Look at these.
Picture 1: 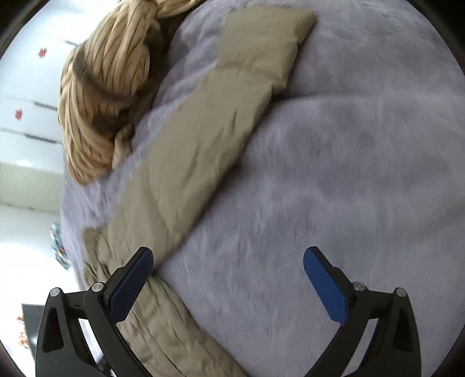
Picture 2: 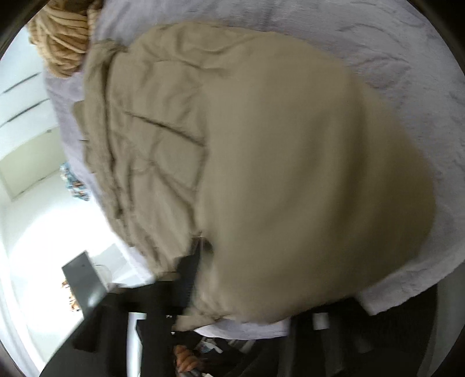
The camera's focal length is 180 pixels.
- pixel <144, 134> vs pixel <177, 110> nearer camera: pixel <177, 110>
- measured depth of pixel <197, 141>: 96 mm
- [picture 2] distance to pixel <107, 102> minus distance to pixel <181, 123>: 71 mm
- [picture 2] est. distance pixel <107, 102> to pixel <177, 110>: 162 mm
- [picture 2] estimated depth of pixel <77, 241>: 1477 mm
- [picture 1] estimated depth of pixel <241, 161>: 166 mm
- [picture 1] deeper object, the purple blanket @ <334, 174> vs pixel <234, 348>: pixel <234, 348>
